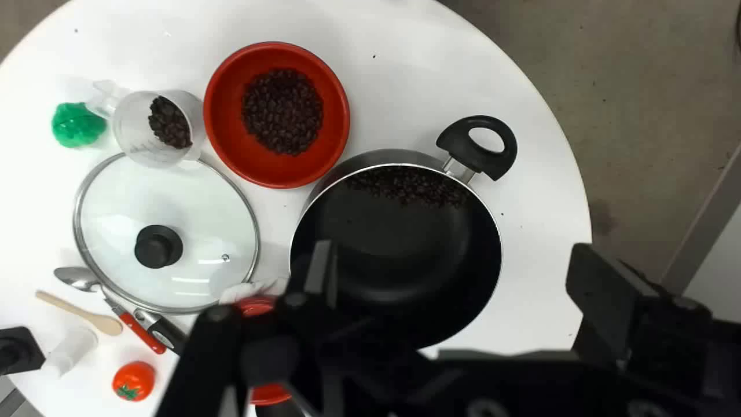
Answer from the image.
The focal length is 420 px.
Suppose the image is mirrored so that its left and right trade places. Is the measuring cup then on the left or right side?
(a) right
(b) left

a

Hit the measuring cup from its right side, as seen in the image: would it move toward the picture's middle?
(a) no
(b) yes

a

